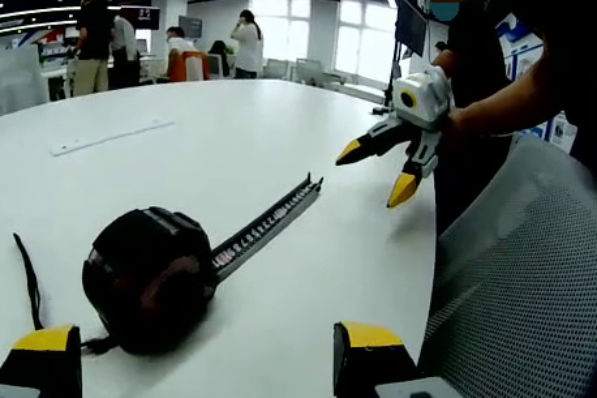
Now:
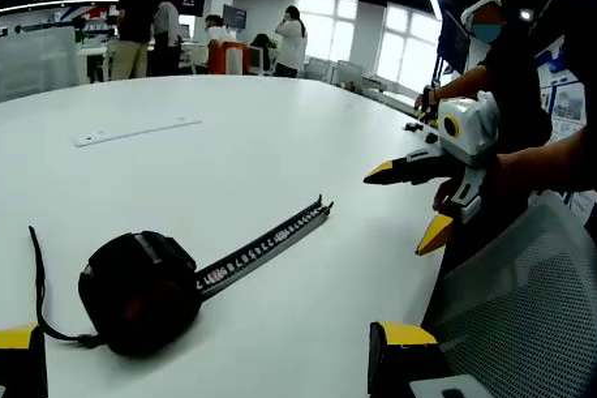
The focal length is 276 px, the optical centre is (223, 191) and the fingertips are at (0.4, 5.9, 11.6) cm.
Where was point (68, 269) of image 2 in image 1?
[61, 274]
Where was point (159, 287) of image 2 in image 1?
[177, 264]
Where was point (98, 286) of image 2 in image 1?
[108, 273]
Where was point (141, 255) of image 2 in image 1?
[155, 227]
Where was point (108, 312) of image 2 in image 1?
[122, 304]
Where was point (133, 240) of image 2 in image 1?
[142, 215]
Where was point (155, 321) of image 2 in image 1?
[171, 309]
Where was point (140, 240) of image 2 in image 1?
[149, 214]
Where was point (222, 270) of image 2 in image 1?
[229, 252]
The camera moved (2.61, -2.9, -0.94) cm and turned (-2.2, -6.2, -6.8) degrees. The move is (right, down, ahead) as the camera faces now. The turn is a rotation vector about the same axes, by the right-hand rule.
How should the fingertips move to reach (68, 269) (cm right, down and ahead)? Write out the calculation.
Same point in image 1: (61, 274)
Lens distortion: too large to triangulate
Depth by eye ≈ 24.0 cm
Right of the camera ≈ -15.7 cm
Down from the camera ≈ 7.8 cm
From the fingertips = (right, down, depth) - fingertips = (-15.7, 7.8, 24.0) - (0.4, 5.9, 11.6) = (-16.1, 1.9, 12.4) cm
Between the fingers? no
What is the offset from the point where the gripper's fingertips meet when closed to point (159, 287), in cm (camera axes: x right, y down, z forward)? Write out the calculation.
Same point in image 1: (177, 264)
Lens distortion: too large to triangulate
Depth by eye ≈ 16.7 cm
Right of the camera ≈ -4.2 cm
Down from the camera ≈ 6.1 cm
From the fingertips = (right, down, depth) - fingertips = (-4.2, 6.1, 16.7) - (0.4, 5.9, 11.6) = (-4.6, 0.2, 5.1) cm
Between the fingers? no
